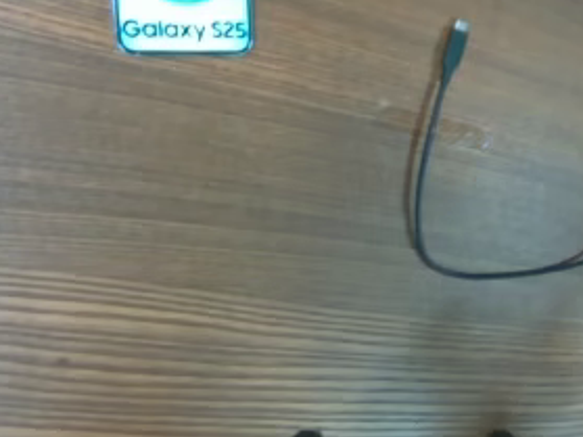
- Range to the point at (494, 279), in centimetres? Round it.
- Estimated at 48 centimetres.
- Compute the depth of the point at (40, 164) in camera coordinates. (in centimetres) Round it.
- 38 centimetres.
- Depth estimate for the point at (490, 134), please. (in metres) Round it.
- Approximately 0.45 metres.
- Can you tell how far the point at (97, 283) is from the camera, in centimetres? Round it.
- Roughly 40 centimetres.
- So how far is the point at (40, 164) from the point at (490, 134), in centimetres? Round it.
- Roughly 28 centimetres.
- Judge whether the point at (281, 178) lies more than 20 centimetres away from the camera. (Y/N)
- Y
